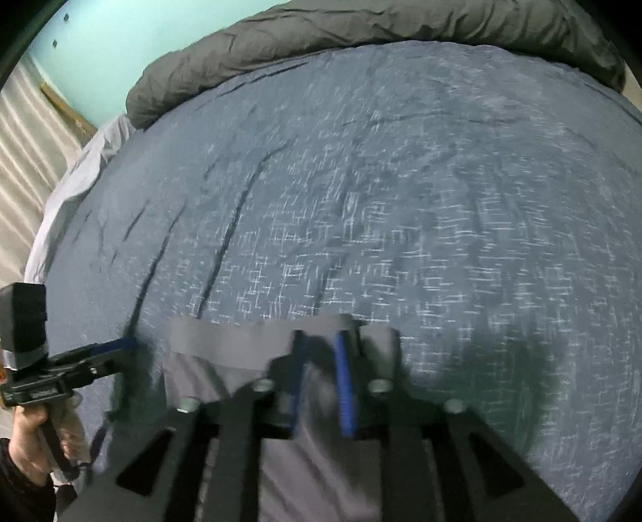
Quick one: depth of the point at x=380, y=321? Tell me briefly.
It's 15.2 centimetres away.
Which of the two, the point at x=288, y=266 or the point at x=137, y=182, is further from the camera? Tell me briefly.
The point at x=137, y=182 is deeper.
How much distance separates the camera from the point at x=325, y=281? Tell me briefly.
Somewhere near 17.5 centimetres.
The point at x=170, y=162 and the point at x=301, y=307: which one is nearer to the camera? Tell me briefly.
The point at x=301, y=307 is nearer the lens.
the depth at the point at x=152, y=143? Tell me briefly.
53.1 centimetres.
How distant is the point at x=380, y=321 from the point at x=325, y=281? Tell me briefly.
~4.8 centimetres
